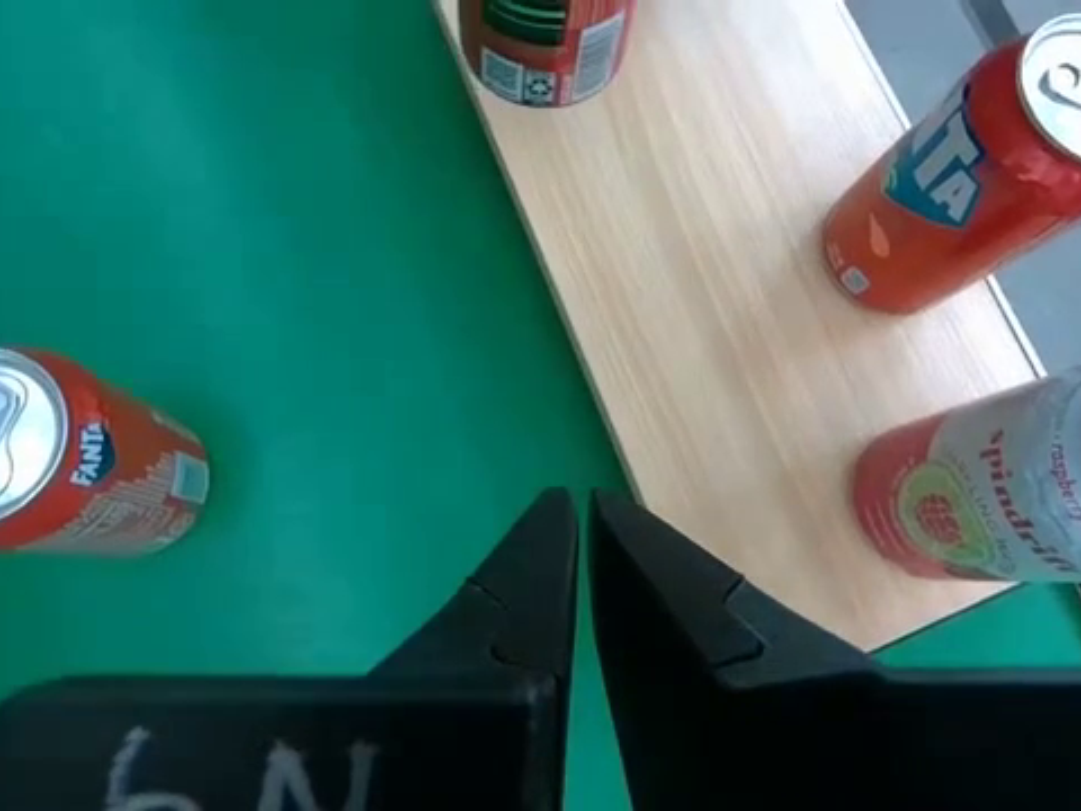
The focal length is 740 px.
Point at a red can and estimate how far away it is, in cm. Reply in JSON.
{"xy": [1041, 143], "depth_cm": 22.1}
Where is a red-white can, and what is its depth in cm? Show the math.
Pixel: (30, 462)
Edges: (37, 549), (44, 351)
Span in pixels = √((44 − 37)² + (549 − 351)²) = 198 px
Real span ≈ 6.2 cm
Distance = focal length × real span ÷ span in pixels = 740 × 6.2 ÷ 198 = 23.2 cm
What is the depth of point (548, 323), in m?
0.366
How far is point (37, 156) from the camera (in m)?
0.363
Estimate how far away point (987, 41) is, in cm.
145.9
